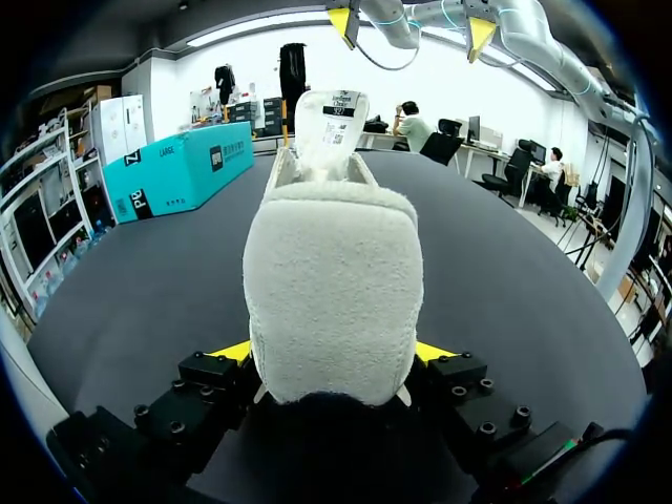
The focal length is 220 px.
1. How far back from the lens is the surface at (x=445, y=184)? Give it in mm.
487
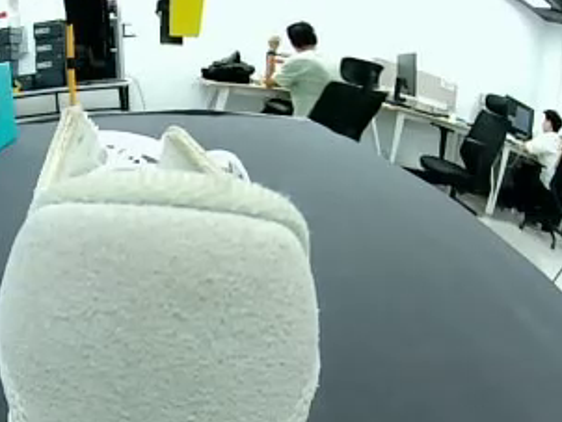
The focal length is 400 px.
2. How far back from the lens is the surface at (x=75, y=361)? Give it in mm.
50
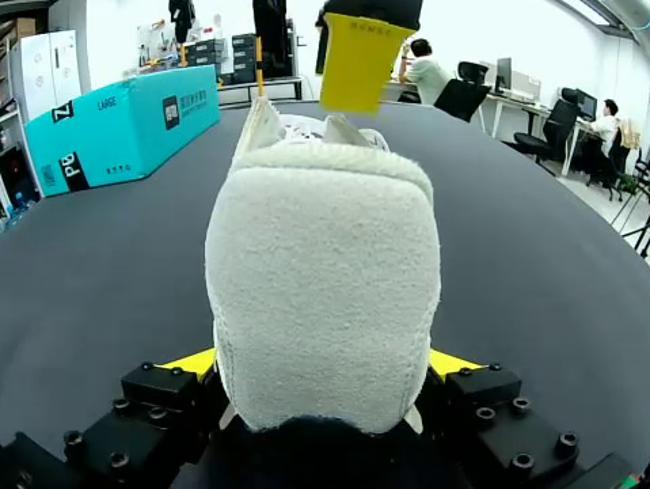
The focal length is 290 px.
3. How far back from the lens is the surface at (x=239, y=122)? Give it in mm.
627
